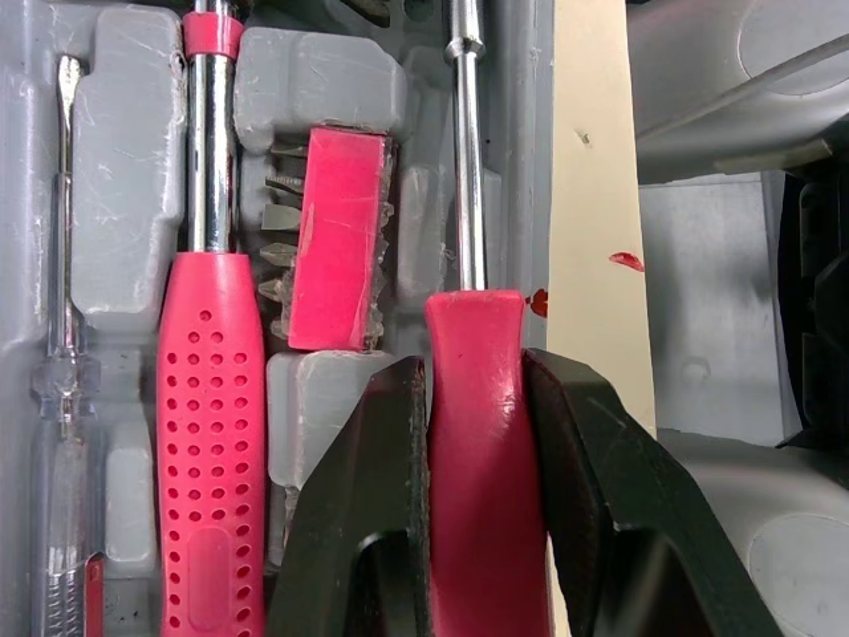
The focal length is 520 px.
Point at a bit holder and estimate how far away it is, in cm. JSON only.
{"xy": [330, 240], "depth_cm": 10.3}
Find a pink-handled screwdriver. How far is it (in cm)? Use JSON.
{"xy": [212, 400], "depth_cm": 10.1}
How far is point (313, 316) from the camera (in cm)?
10.4
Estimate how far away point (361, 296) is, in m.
0.105
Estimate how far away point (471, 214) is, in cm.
10.5
